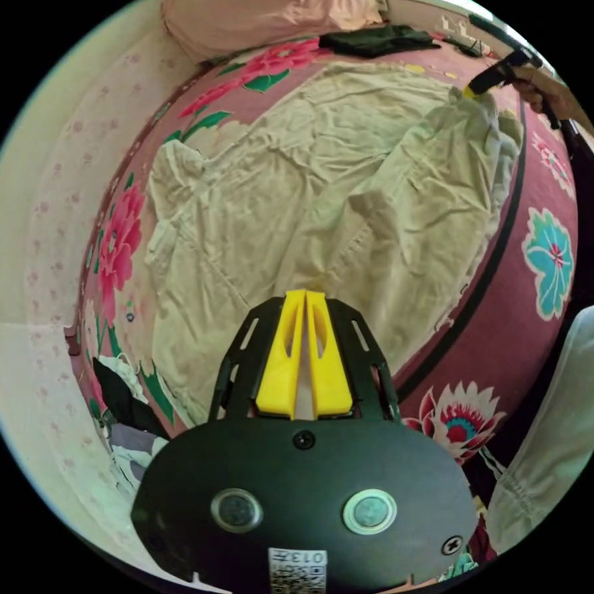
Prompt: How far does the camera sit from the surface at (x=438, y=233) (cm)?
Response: The surface at (x=438, y=233) sits about 15.1 centimeters away.

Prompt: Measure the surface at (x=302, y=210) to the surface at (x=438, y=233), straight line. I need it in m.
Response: Looks like 0.164 meters.

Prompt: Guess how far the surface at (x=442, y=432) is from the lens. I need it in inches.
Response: Roughly 6.2 inches from the viewpoint.

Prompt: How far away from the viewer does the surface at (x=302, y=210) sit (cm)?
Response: Close to 22.7 centimeters.

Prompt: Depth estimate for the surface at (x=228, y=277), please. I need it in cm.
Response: The depth is 27.0 centimeters.

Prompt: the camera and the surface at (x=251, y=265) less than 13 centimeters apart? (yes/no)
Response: no

